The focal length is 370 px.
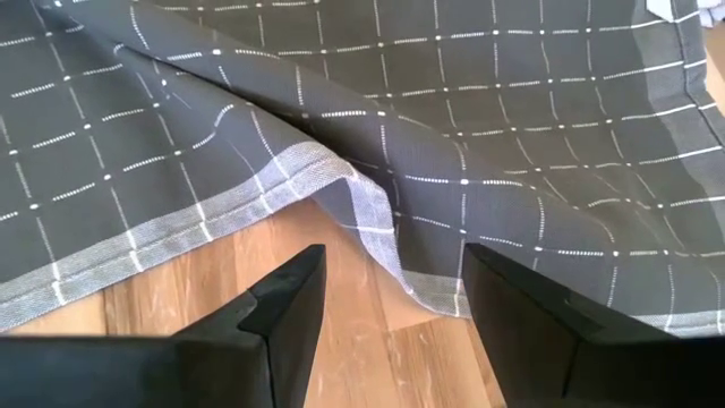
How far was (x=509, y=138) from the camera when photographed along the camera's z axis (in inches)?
8.61

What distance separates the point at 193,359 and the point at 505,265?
74mm

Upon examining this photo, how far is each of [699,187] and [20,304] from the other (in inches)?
14.54

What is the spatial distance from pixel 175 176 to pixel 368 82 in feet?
0.395

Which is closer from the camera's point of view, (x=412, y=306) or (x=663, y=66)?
(x=412, y=306)

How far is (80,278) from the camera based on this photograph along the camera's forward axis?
16.9cm

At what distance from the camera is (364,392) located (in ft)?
0.559

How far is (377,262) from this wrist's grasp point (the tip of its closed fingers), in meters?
0.074

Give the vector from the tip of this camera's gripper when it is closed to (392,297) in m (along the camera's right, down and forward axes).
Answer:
(0.006, 0.028, 0.076)

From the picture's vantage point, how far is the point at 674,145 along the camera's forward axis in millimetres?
233

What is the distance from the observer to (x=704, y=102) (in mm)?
243

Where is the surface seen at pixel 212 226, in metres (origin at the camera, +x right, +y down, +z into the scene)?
(-0.074, 0.011, 0.183)

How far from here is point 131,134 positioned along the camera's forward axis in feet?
0.630

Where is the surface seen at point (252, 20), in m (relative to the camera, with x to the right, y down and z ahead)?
(-0.065, -0.111, 0.220)

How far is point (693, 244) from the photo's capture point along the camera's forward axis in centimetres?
20.6

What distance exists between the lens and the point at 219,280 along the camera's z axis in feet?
0.580

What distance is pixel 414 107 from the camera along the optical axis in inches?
8.70

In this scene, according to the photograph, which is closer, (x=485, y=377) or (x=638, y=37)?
(x=485, y=377)

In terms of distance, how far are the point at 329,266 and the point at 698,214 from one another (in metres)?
0.219

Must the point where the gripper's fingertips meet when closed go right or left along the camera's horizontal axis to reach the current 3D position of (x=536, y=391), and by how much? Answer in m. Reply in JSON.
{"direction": "right", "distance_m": 0.024}

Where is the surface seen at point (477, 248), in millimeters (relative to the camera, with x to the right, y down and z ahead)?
(32, 12, 102)

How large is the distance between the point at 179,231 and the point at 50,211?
0.061 meters

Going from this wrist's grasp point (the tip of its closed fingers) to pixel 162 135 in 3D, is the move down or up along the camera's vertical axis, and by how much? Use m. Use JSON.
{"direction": "up", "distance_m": 0.055}

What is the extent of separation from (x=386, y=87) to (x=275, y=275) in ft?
0.548
